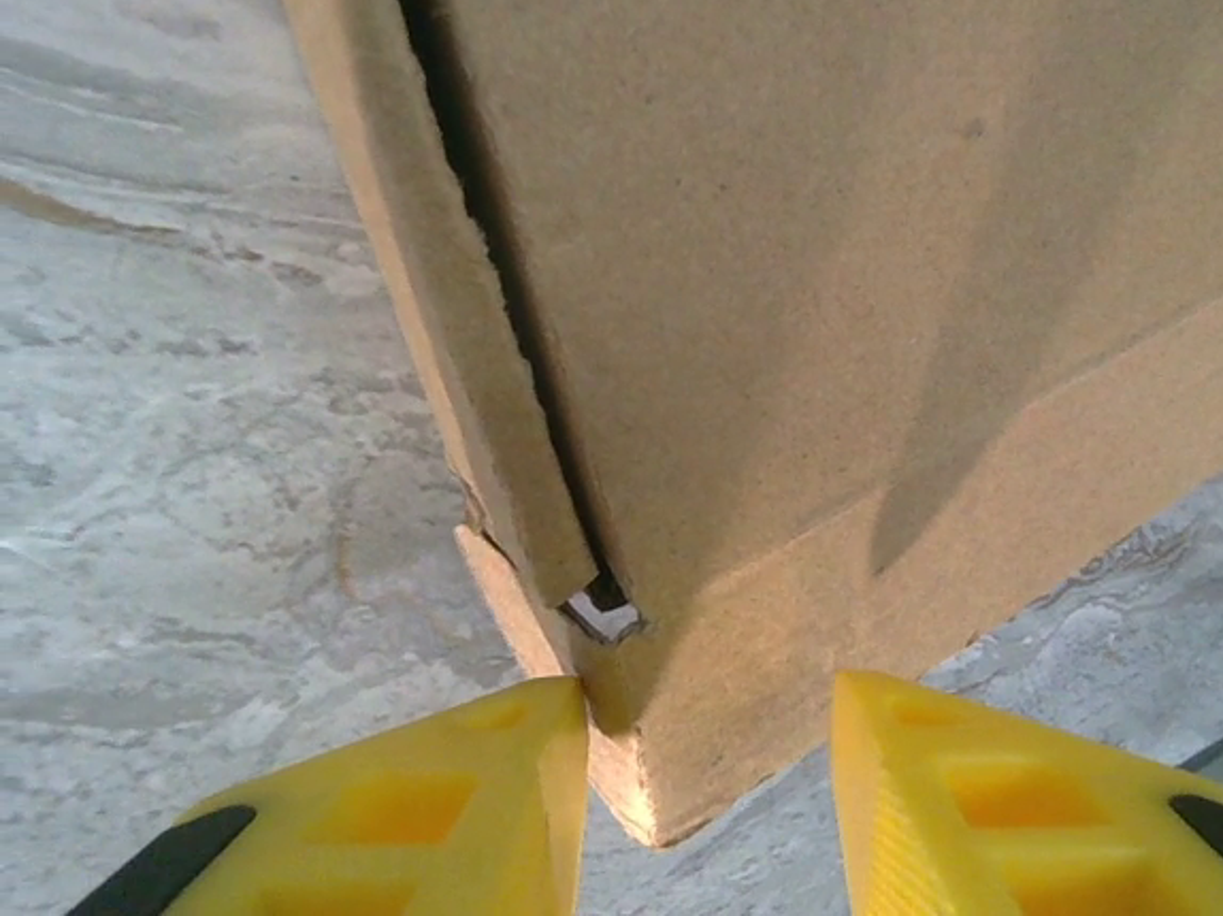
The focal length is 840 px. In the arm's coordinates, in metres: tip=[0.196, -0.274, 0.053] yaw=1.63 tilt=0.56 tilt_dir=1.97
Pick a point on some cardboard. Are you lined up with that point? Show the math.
Cardboard: pixel (849, 246)
Going straight down, the gripper lands at: (684, 699)
Gap right in the image ≈ 0.018 m
Gap up in the image ≈ 0.051 m
Image right, in the arm's axes = (cos(yaw), sin(yaw)) = (cos(1.63), sin(1.63)) = (-0.059, 0.998)
Image up, in the arm's axes = (-sin(yaw), cos(yaw)) = (-0.998, -0.059)
Move = gap right × image right + gap up × image up = 0.018 × (-0.059, 0.998) + 0.051 × (-0.998, -0.059) = (-0.052, 0.015) m
Target = tip + move = (0.196, -0.274) + (-0.052, 0.015) = (0.144, -0.259) m
Distance to move = √((-0.052)² + 0.015²) = 0.054 m
Lined up (within 0.02 m)? 0.054 ≥ 0.02, so no
